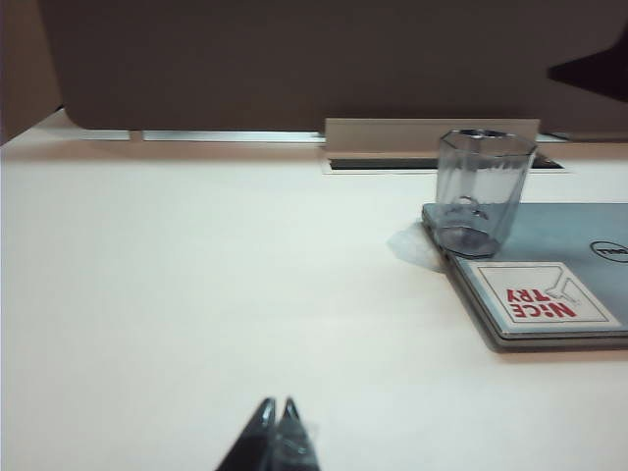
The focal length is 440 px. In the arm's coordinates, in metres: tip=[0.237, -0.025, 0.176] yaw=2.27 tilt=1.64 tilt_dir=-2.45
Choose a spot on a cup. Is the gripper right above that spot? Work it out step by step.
Cup: pixel (483, 191)
Going straight down, the gripper lands: below the picture
Gap right in the picture ≈ 0.153 m
Gap up in the picture ≈ 0.313 m
Picture right, in the arm's axes = (cos(yaw), sin(yaw)) = (cos(2.27), sin(2.27)) = (-0.644, 0.765)
Picture up, in the arm's axes = (-sin(yaw), cos(yaw)) = (-0.765, -0.644)
Move = gap right * picture right + gap up * picture up = 0.153 * (-0.644, 0.765) + 0.313 * (-0.765, -0.644) = (-0.338, -0.085) m
Goal = tip + move = (0.237, -0.025) + (-0.338, -0.085) = (-0.101, -0.110) m
Distance to move = sqrt((-0.338)^2 + (-0.085)^2) = 0.349 m
Lined up (within 0.02 m)? 0.349 >= 0.02, so no
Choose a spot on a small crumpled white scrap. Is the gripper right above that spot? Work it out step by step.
Small crumpled white scrap: pixel (410, 245)
Going straight down, the gripper lands: below the picture
Gap right in the picture ≈ 0.104 m
Gap up in the picture ≈ 0.362 m
Picture right, in the arm's axes = (cos(yaw), sin(yaw)) = (cos(2.27), sin(2.27)) = (-0.644, 0.765)
Picture up, in the arm's axes = (-sin(yaw), cos(yaw)) = (-0.765, -0.644)
Move = gap right * picture right + gap up * picture up = 0.104 * (-0.644, 0.765) + 0.362 * (-0.765, -0.644) = (-0.344, -0.154) m
Goal = tip + move = (0.237, -0.025) + (-0.344, -0.154) = (-0.107, -0.179) m
Distance to move = sqrt((-0.344)^2 + (-0.154)^2) = 0.377 m
Lined up (within 0.02 m)? 0.377 >= 0.02, so no
